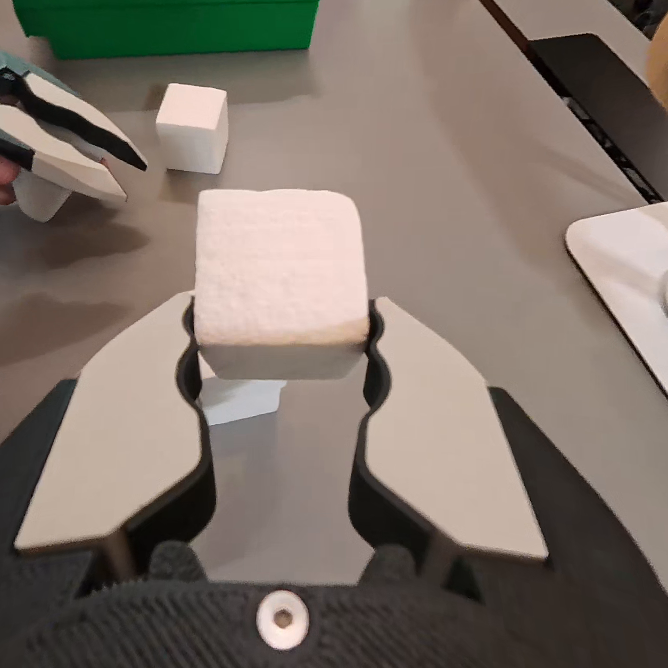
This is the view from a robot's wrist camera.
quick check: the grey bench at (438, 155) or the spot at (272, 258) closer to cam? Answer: The spot at (272, 258).
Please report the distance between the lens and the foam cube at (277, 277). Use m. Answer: 0.119 m.
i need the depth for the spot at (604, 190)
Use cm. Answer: 44.4 cm.
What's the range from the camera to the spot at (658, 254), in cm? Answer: 41.1 cm.
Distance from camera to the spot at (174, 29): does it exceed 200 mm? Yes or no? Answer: Yes.
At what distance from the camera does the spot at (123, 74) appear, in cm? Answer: 40.8 cm.
